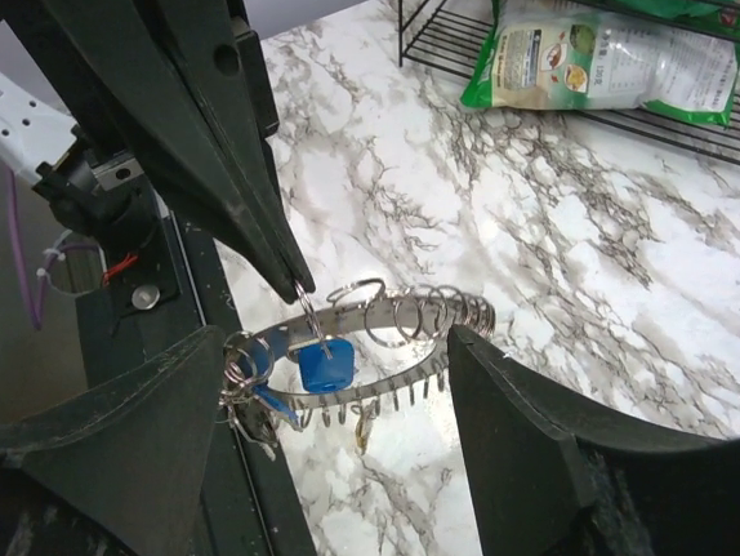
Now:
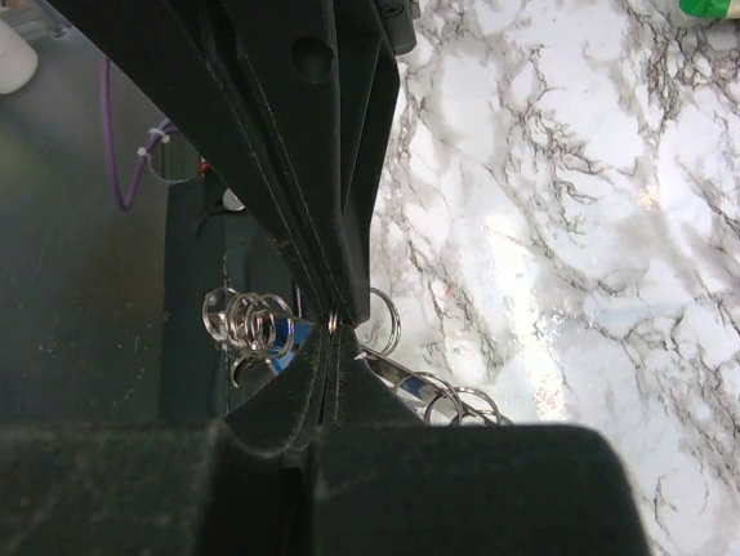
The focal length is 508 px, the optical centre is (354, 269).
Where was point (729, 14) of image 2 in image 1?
[493, 104]
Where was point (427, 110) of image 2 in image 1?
[296, 198]
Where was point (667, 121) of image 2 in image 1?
[473, 181]
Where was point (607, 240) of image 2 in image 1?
[452, 275]
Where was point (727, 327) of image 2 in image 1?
[542, 319]
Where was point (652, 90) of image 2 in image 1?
[458, 161]
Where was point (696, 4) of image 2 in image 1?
[472, 99]
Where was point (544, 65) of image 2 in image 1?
[379, 151]
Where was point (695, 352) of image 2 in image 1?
[527, 343]
